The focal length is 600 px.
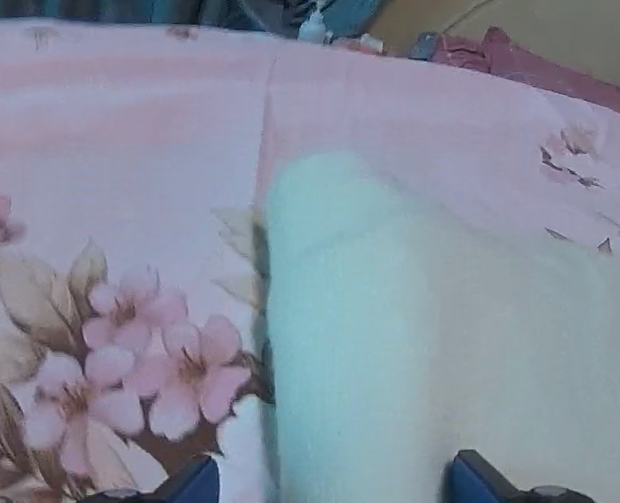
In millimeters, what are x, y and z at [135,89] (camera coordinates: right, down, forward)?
(-105, -100, 341)

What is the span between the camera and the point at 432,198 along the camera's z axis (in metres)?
0.333

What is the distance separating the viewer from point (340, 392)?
16.1cm

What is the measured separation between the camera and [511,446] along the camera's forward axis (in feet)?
0.526

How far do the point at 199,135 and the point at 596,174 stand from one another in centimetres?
30.2

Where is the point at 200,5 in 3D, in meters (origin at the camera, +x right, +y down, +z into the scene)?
(-0.274, -0.622, 1.386)

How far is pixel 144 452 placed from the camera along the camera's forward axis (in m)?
0.169

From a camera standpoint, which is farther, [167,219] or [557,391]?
[167,219]

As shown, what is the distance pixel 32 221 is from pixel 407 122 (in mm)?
253

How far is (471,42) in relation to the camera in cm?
156.7

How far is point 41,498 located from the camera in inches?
5.81

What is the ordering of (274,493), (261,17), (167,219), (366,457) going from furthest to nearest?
(261,17), (167,219), (274,493), (366,457)

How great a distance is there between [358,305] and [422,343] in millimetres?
23

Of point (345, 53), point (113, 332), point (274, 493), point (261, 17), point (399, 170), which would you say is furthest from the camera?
point (261, 17)

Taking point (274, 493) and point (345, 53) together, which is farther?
point (345, 53)

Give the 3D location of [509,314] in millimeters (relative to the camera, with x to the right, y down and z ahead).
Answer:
(69, 21, 196)

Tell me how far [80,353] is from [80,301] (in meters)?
0.025

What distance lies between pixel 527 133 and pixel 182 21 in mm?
1163

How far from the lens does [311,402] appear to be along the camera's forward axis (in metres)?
0.163

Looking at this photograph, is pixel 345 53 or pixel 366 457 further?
pixel 345 53

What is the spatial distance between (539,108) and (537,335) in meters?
0.347

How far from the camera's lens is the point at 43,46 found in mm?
365

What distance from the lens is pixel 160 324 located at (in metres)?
0.211
